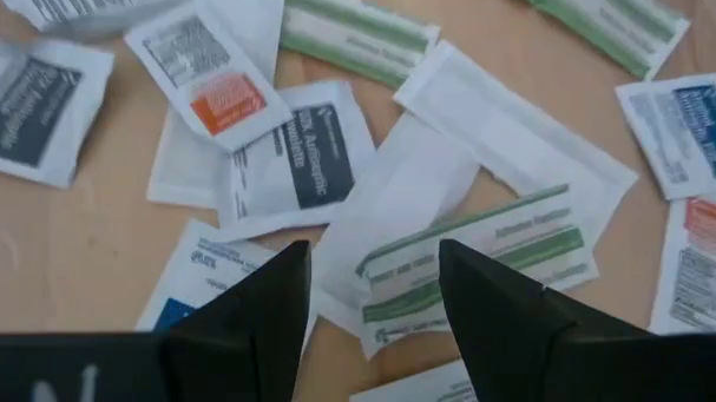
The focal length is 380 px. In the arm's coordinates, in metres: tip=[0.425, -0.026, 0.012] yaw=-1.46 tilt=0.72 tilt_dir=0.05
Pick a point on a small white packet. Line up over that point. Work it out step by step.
Small white packet: pixel (34, 84)
Spot straight below the gripper: (372, 268)
Gap right in the image ≈ -0.115 m
Gap up in the image ≈ 0.060 m
Image right, in the arm's axes = (cos(yaw), sin(yaw)) = (cos(-1.46), sin(-1.46)) = (0.111, -0.994)
Image up, in the arm's axes = (-sin(yaw), cos(yaw)) = (0.994, 0.111)
Move = gap right × image right + gap up × image up = -0.115 × (0.111, -0.994) + 0.060 × (0.994, 0.111) = (0.047, 0.121) m
Goal = tip + move = (0.425, -0.026) + (0.047, 0.121) = (0.472, 0.095) m
Length of the move = √(0.047² + 0.121²) = 0.130 m
Lined up before the move (within 0.02 m)? 0.130 ≥ 0.02, so no
